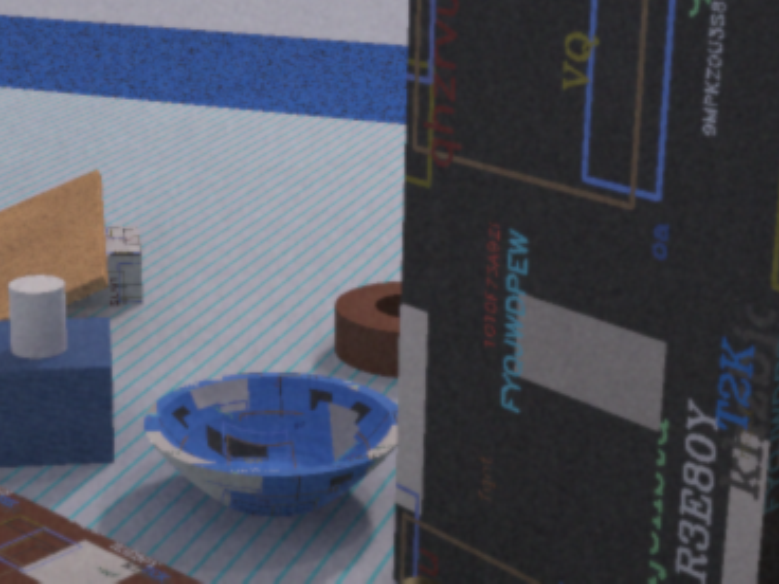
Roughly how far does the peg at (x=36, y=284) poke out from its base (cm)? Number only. 2.3
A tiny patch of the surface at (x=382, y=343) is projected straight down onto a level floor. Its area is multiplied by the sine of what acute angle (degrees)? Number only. 0
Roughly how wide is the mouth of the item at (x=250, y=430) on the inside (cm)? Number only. 7.6
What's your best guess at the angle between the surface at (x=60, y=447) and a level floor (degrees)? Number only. 90
